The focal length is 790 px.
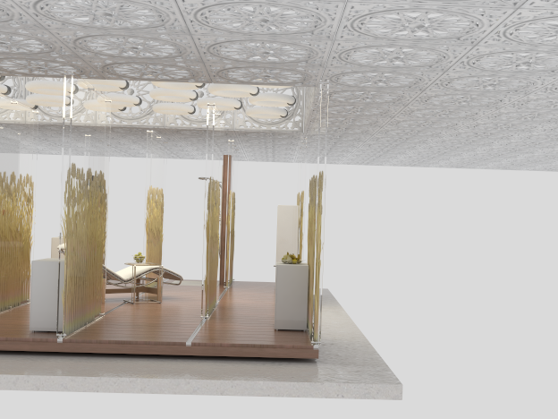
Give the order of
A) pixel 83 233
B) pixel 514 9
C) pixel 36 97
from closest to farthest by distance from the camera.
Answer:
pixel 514 9, pixel 83 233, pixel 36 97

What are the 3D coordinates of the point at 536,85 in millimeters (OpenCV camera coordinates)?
(2843, -1364, 8704)

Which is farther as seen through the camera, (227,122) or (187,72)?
(227,122)

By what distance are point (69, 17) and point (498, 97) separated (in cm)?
535

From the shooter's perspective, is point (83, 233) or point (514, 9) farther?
point (83, 233)

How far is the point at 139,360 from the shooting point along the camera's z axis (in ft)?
25.0

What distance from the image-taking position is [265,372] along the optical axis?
7.16 meters

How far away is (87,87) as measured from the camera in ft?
27.6

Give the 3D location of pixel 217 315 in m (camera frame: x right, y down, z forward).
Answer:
(-0.77, 1.33, 9.98)

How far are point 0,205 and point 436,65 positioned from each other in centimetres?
533

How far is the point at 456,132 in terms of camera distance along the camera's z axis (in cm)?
1326

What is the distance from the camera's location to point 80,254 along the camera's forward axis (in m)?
8.32

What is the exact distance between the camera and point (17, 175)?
10.1 meters

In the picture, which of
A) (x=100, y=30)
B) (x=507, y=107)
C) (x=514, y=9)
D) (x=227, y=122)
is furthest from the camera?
(x=227, y=122)

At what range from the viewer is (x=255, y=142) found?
53.4ft

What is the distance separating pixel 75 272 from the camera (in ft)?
26.6

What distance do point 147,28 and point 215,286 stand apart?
15.5 feet

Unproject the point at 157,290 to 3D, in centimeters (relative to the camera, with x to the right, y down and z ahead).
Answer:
(-176, 118, 1155)

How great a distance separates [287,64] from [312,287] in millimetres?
2264

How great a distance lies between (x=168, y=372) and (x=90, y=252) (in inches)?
89.0

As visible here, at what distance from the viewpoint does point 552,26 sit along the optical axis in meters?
6.16

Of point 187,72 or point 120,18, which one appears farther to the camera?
point 187,72

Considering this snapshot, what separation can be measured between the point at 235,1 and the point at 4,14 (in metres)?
2.00
